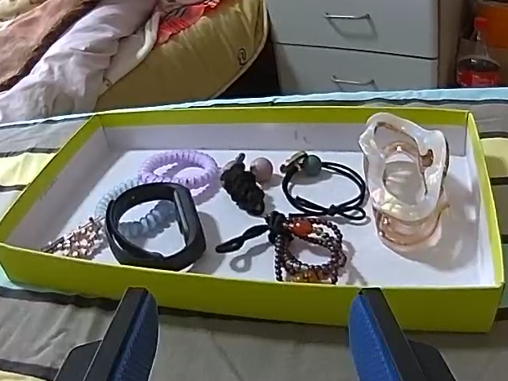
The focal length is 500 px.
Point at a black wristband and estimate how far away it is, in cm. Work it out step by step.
Position in the image: (146, 192)
Endpoints: (109, 242), (199, 216)
Apparent span = √((199 − 109)² + (242 − 216)²) = 94 px
Real span ≈ 5.2 cm
Depth = focal length × real span ÷ apparent span = 500 × 5.2 ÷ 94 = 27.7 cm
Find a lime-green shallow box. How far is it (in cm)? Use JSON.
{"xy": [105, 148], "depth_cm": 38.9}
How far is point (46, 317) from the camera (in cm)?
25.9
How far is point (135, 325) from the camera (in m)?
0.10
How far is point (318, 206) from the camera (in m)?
0.29
